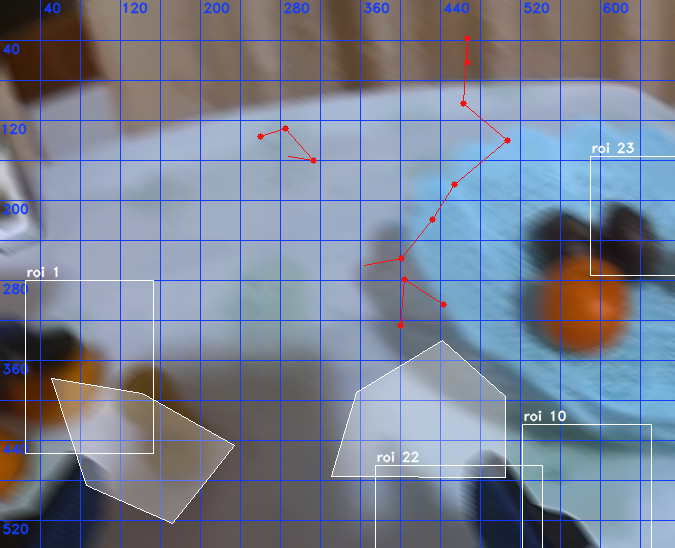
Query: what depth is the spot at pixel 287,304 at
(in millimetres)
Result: About 264 mm.
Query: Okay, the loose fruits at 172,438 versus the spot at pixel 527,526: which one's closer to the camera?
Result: The spot at pixel 527,526.
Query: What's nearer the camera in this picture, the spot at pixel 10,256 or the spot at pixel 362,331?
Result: The spot at pixel 362,331.
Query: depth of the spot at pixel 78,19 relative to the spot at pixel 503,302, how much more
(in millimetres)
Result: About 410 mm.
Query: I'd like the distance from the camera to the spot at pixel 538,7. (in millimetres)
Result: About 670 mm.
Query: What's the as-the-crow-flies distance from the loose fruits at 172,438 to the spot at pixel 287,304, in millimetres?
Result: About 100 mm.
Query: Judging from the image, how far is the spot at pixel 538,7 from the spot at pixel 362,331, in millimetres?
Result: About 670 mm.
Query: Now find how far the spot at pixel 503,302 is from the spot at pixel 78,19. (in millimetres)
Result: About 715 mm.
